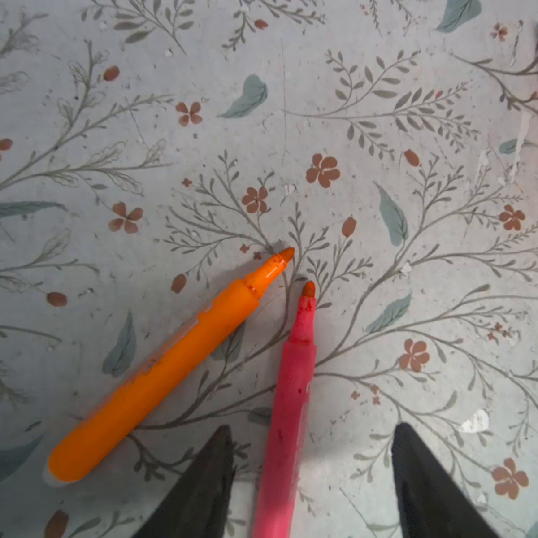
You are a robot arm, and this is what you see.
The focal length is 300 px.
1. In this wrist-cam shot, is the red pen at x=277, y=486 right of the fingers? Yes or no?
no
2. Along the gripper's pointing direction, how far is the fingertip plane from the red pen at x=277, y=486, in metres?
0.011
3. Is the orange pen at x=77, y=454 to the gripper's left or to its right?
left
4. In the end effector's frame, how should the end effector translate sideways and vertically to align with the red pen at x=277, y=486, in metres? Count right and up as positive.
[-0.013, -0.039]
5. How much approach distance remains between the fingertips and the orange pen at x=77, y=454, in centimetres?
1.1
